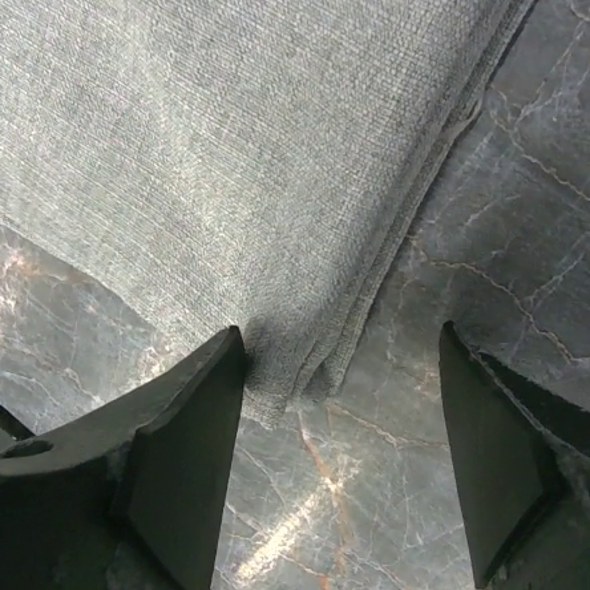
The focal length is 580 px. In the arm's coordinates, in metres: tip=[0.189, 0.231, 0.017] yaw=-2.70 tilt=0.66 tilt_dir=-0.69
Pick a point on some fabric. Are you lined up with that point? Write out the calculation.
Fabric: pixel (192, 113)
Going straight down, the gripper lands at: (353, 326)
Gap right in the picture ≈ -0.043 m
Gap up in the picture ≈ 0.057 m
Picture right, in the arm's axes = (cos(yaw), sin(yaw)) = (cos(-2.70), sin(-2.70)) = (-0.904, -0.427)
Picture up, in the arm's axes = (-sin(yaw), cos(yaw)) = (0.427, -0.904)
Move = gap right · picture right + gap up · picture up = -0.043 · (-0.904, -0.427) + 0.057 · (0.427, -0.904) = (0.063, -0.033) m
New position = tip + move = (0.189, 0.231) + (0.063, -0.033) = (0.252, 0.198) m
Distance to move = √(0.063² + (-0.033)²) = 0.071 m
Lined up (within 0.02 m)? 0.071 ≥ 0.02, so no
